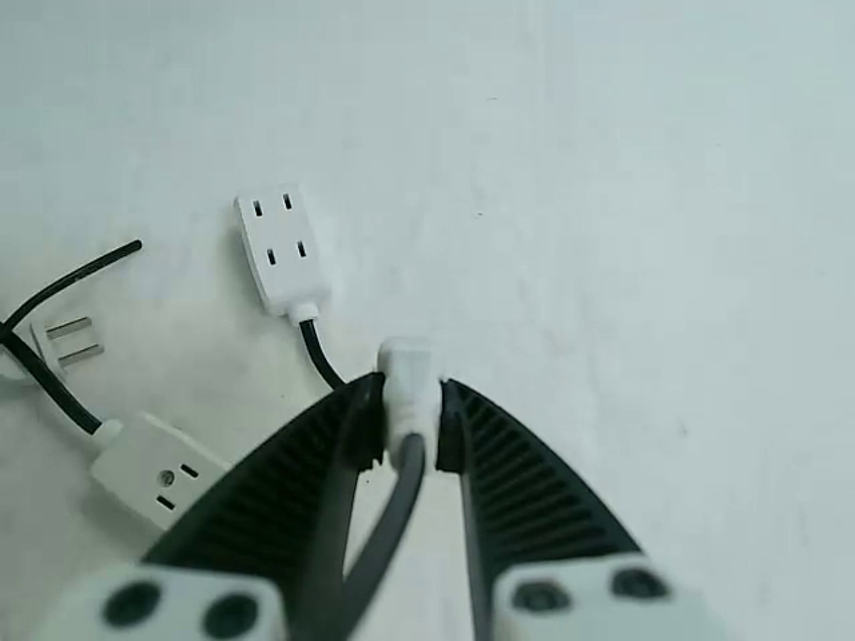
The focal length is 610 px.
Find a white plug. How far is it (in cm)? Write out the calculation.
Position in the image: (405, 366)
Endpoints: (384, 404), (439, 398)
Span in pixels = √((439 − 384)² + (404 − 398)²) = 55 px
True span ≈ 1.2 cm
Depth = focal length × true span / span in pixels = 610 × 1.2 / 55 = 13.3 cm
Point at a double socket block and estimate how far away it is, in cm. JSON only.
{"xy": [279, 251], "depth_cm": 23.8}
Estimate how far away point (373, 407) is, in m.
0.13
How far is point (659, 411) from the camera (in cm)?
24.1
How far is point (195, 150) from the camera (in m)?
0.28
